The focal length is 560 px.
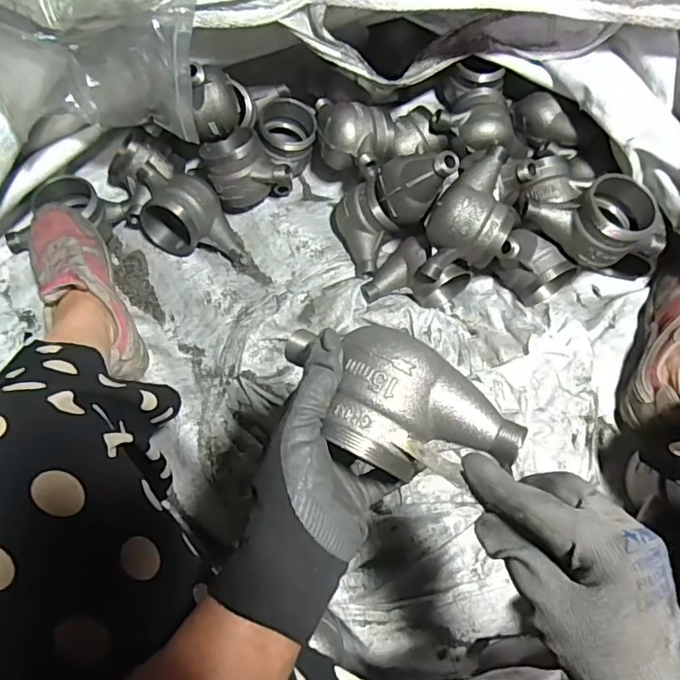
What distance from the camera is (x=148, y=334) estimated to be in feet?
2.424

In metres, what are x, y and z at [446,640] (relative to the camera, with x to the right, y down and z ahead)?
(0.112, 0.317, 0.588)

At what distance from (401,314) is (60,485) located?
475 millimetres

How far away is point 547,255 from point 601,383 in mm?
171

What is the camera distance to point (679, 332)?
61.0 centimetres

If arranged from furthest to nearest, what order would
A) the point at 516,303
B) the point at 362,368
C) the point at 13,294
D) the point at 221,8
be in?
the point at 13,294
the point at 516,303
the point at 221,8
the point at 362,368

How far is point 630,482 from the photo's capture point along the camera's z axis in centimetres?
60.7

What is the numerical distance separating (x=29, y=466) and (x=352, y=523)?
17.2cm

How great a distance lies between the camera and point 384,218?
0.704 metres

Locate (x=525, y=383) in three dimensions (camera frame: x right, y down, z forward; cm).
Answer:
(21.0, 4.9, 63.0)

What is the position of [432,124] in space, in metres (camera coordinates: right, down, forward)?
(0.123, -0.287, 0.741)

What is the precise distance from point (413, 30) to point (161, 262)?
1.619 feet

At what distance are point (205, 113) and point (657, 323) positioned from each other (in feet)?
1.976

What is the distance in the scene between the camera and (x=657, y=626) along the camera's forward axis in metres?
0.253

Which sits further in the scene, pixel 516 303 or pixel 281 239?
pixel 281 239

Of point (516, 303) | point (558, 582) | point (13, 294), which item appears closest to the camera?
point (558, 582)

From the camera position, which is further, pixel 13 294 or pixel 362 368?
pixel 13 294

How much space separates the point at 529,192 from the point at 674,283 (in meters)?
0.204

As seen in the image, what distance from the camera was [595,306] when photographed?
712mm

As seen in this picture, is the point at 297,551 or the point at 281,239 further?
the point at 281,239

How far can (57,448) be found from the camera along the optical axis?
0.301 m

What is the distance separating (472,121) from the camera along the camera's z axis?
0.735 meters

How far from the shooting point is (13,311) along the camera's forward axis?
29.49 inches
